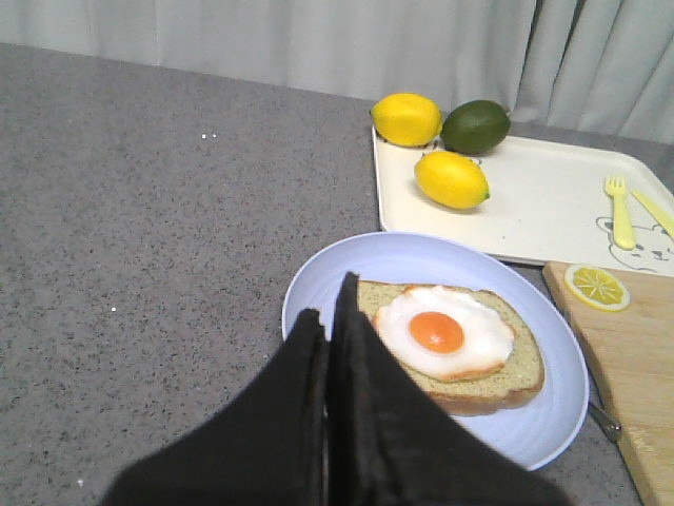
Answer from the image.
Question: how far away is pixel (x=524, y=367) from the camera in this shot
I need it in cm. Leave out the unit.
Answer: 38.1

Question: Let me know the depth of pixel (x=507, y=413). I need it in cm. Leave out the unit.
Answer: 37.1

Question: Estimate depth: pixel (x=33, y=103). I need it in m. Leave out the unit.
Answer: 0.612

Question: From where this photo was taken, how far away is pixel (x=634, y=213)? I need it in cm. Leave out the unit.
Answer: 61.7

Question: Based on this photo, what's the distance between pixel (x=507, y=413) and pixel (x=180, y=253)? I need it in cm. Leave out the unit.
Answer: 29.2

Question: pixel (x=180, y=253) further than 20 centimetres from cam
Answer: yep

